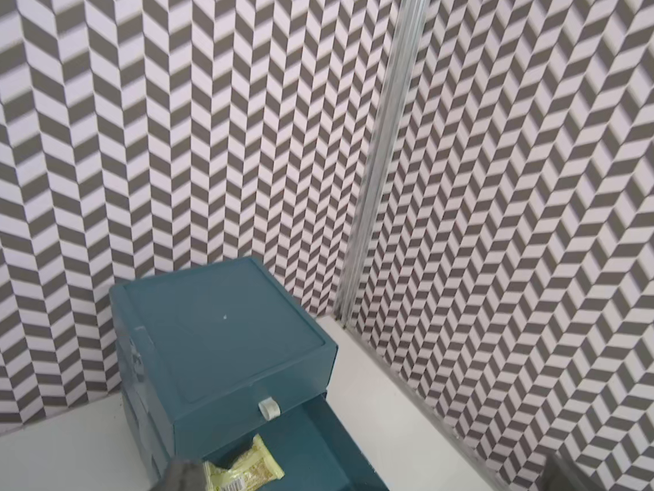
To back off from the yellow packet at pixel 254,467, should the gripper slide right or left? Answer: Right
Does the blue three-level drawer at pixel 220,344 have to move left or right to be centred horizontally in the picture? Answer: Right
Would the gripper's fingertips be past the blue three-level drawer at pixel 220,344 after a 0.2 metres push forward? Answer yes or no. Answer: No
